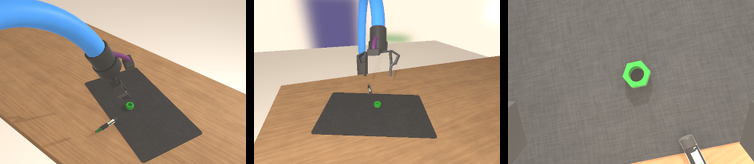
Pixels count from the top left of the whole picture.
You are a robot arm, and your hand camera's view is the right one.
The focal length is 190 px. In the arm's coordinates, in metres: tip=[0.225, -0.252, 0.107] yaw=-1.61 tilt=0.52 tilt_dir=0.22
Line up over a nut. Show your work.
Nut: at (633, 67)
Going straight down, the gripper lands at: (649, 111)
Error right in the picture: about -0.016 m
Error up in the picture: about 0.047 m
Picture right, in the arm's axes = (cos(yaw), sin(yaw)) = (cos(-1.61), sin(-1.61)) = (-0.039, -0.999)
Picture up, in the arm's axes = (-sin(yaw), cos(yaw)) = (0.999, -0.039)
Move = error right * picture right + error up * picture up = -0.016 * (-0.039, -0.999) + 0.047 * (0.999, -0.039) = (0.048, 0.014) m
Goal = tip + move = (0.225, -0.252) + (0.048, 0.014) = (0.273, -0.238) m
Distance to move = sqrt(0.048^2 + 0.014^2) = 0.050 m
Lined up before moving (within 0.02 m)? 0.050 >= 0.02, so no
